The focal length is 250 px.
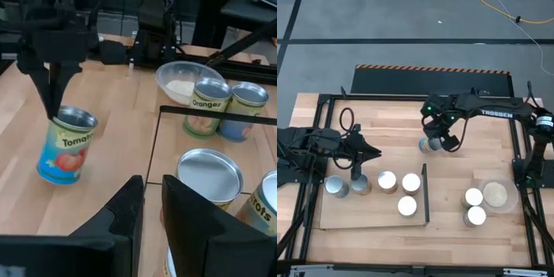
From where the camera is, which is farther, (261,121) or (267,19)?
(267,19)

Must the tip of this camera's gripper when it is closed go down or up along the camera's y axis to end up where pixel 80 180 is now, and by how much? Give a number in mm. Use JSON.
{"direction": "down", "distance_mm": 48}

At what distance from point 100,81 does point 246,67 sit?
1.333ft

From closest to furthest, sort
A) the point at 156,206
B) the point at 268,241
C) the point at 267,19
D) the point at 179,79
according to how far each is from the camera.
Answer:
the point at 268,241
the point at 156,206
the point at 179,79
the point at 267,19

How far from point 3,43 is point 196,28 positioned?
0.857 m

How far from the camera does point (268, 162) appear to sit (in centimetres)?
47.6

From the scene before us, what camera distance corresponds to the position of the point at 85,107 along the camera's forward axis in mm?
537

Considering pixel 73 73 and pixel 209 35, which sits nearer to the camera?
pixel 73 73

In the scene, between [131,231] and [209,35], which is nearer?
[131,231]

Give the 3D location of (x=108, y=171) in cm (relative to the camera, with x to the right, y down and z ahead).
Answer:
(-5.2, 5.7, 42.1)

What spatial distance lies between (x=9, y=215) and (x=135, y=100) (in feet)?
1.150

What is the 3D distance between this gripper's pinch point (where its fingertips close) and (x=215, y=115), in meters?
0.182

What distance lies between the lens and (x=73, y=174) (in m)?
0.358

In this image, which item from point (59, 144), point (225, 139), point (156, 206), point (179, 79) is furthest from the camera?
point (179, 79)

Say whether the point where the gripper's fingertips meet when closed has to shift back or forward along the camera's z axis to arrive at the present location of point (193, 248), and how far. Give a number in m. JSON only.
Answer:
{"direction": "back", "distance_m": 0.042}

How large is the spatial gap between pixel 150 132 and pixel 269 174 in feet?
0.873

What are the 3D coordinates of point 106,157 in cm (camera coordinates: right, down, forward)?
(-5.8, 3.4, 44.3)

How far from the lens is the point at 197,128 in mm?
486

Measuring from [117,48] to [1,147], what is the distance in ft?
0.916

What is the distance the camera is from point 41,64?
0.919ft

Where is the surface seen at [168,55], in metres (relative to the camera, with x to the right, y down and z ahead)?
(0.078, -0.222, 0.674)

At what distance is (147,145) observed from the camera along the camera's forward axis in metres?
0.476

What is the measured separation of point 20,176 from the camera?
15.53 inches

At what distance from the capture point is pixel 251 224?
0.266 metres

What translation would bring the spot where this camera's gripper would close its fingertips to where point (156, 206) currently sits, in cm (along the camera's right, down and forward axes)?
(2.2, 8.4, 27.1)

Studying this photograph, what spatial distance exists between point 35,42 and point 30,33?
0.014 metres

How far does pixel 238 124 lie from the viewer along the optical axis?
1.575ft
